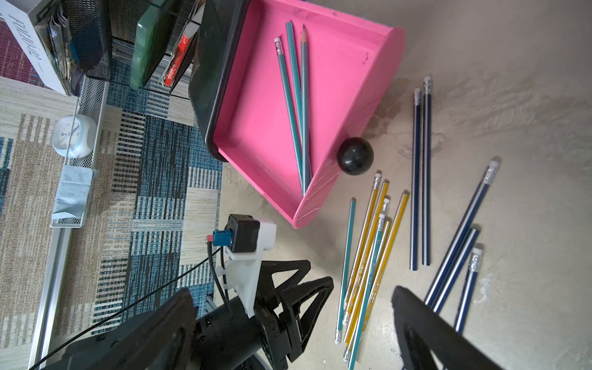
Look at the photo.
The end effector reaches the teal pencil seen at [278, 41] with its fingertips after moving 18 millimeters to the left, 117 millimeters up and 218 millimeters forward.
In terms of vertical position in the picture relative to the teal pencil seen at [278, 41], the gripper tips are further down.
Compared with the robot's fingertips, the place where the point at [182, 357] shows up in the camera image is lower.
